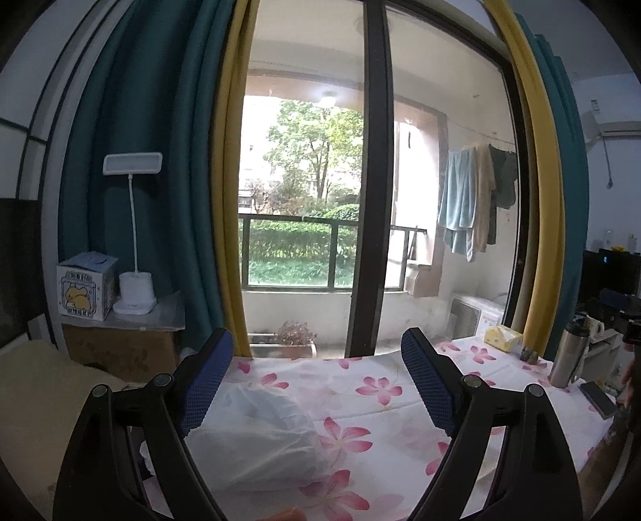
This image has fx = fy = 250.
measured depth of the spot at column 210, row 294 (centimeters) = 48
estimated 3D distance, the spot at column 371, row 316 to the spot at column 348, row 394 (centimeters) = 27
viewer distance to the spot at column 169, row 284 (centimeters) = 50
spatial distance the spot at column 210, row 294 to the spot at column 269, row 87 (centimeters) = 61
